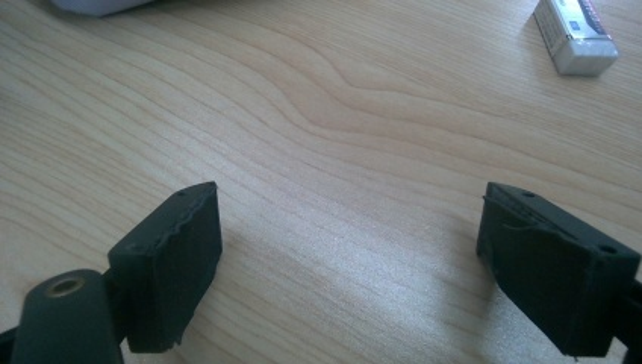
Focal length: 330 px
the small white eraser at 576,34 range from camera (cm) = 13
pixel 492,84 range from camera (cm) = 13
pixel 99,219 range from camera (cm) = 11
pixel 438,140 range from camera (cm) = 12
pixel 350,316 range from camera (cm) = 9
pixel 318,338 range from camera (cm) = 9
